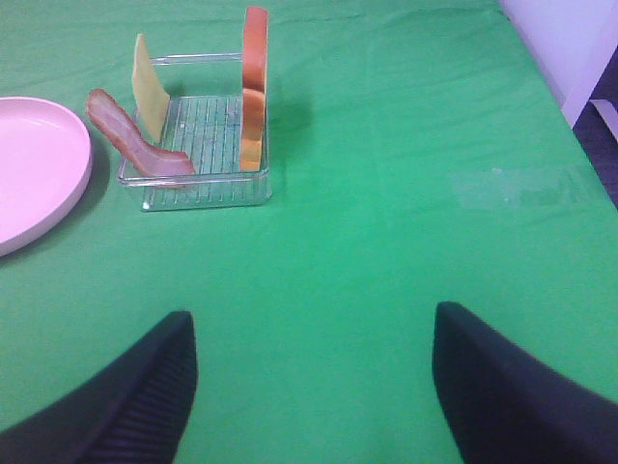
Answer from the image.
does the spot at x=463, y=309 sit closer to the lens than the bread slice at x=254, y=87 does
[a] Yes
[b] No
[a] Yes
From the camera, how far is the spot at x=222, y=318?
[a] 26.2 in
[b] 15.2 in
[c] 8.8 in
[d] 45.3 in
[b] 15.2 in
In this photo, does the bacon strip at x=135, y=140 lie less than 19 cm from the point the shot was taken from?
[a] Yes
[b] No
[b] No
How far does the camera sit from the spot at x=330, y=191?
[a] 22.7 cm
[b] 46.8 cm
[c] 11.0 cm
[b] 46.8 cm
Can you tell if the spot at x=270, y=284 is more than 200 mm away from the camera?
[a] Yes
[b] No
[a] Yes
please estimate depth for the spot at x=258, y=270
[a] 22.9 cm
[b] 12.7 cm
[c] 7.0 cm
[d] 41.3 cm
[d] 41.3 cm
